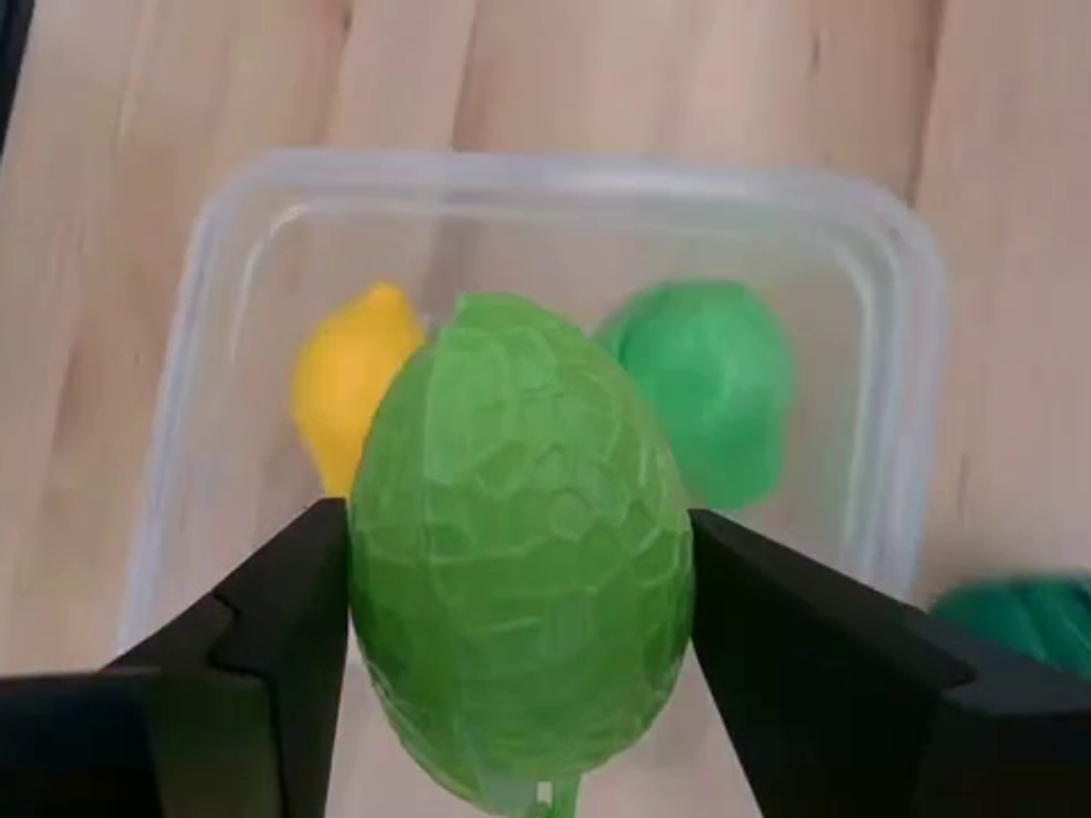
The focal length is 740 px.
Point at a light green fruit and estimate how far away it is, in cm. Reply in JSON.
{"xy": [519, 541], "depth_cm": 8.4}
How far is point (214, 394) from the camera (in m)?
0.260
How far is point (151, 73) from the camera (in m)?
0.285
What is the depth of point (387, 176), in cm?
17.2
